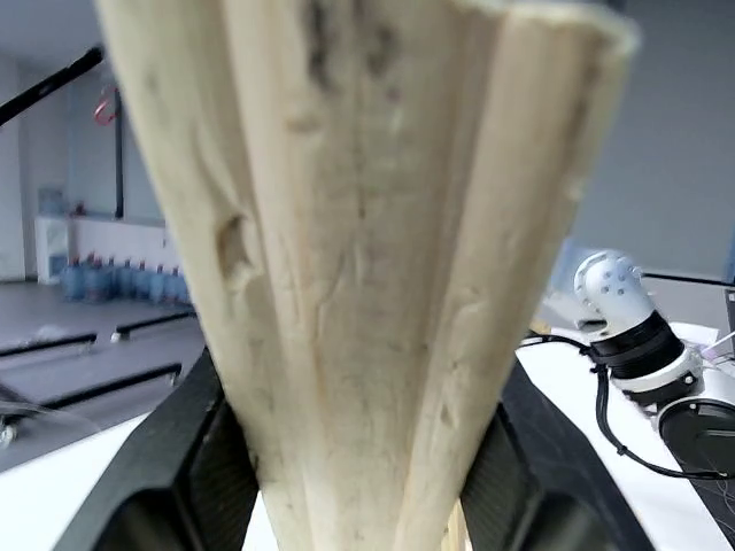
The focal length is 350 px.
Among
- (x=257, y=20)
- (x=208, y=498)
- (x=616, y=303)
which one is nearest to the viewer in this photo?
(x=257, y=20)

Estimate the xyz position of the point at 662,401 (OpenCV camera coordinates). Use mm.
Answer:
(279, 95, 330)

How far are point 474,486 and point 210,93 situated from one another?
72mm

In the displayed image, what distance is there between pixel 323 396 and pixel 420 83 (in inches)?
1.75

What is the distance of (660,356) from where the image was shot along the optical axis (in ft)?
1.05

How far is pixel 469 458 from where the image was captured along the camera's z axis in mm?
63

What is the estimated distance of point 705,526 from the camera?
14.30 inches

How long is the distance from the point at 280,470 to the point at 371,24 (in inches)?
2.75

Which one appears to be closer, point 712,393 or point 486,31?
point 486,31

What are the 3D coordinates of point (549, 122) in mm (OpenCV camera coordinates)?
(19, -18, 36)

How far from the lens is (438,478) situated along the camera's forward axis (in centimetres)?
6.5

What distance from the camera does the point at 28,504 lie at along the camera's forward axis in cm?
32.6

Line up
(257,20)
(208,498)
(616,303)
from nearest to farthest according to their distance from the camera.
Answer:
(257,20) → (208,498) → (616,303)

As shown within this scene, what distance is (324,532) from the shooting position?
0.249ft

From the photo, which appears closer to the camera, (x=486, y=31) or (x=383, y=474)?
(x=486, y=31)

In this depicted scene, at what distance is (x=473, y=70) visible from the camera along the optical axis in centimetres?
3.4

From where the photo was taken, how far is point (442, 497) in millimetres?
68

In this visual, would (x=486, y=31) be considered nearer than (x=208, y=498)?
Yes

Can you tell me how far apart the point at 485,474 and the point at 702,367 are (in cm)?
40.8

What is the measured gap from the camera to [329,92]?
0.03m

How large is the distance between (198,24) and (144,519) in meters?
0.06

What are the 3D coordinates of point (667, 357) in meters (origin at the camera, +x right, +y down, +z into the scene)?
(0.277, 0.052, 0.321)
